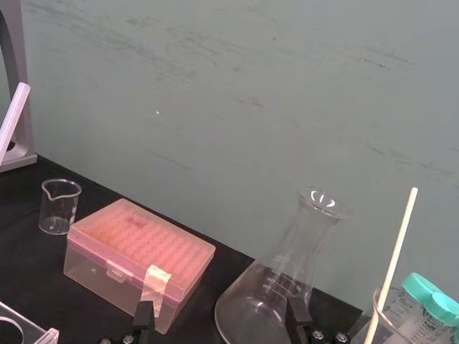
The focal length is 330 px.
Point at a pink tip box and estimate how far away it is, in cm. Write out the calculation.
Position in the image: (115, 244)
Edges: (108, 300), (157, 216)
Size in the image = √((157 - 108)² + (300 - 216)²) = 97 px
Real size ≈ 9.4 cm
Distance from the camera = focal length · real size / size in the image = 330 · 9.4 / 97 = 32.0 cm
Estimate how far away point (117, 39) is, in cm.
67.1
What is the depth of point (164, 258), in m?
0.30
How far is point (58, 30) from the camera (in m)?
0.71
